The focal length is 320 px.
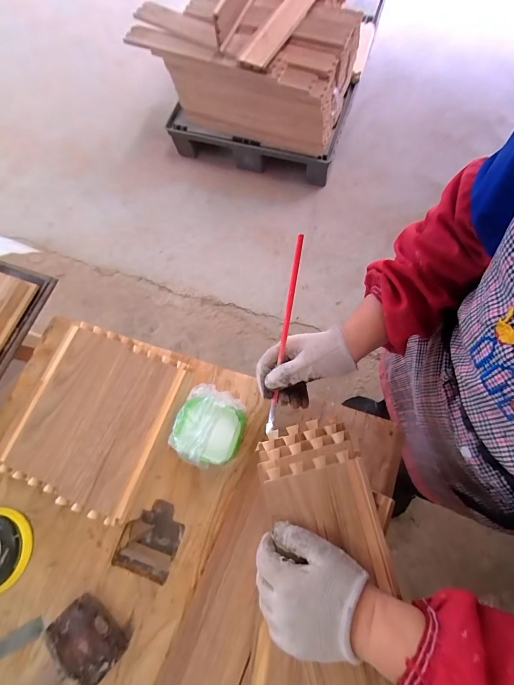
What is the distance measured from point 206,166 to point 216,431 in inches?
58.56

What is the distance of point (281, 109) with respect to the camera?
4.162ft

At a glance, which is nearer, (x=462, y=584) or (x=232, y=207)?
(x=462, y=584)

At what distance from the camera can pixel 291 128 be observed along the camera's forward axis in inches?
52.45

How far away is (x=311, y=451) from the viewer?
0.384 m

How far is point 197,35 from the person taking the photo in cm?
124.9

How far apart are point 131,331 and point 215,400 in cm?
101.7

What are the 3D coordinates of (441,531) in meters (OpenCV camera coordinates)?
(0.646, 0.657, 1.079)

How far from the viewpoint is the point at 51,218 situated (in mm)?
1556

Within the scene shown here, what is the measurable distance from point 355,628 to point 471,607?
0.326ft

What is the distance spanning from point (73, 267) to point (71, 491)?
1292 mm

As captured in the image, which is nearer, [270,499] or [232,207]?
[270,499]

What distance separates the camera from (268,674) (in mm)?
373

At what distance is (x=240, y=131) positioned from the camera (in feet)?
4.761

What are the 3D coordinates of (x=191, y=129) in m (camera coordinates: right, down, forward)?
(-0.294, -0.986, 1.498)

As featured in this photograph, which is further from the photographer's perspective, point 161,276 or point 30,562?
point 161,276

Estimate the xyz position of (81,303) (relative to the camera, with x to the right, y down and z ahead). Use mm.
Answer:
(-744, -168, 1454)

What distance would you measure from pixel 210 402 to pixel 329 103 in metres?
1.394

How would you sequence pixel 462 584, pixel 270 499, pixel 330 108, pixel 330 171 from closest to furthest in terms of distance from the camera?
1. pixel 270 499
2. pixel 462 584
3. pixel 330 108
4. pixel 330 171

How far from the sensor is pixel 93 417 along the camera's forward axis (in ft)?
1.735

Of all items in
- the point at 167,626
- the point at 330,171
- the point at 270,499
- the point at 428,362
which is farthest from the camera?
the point at 330,171

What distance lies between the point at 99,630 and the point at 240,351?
942mm

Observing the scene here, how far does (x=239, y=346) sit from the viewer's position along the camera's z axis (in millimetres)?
1351
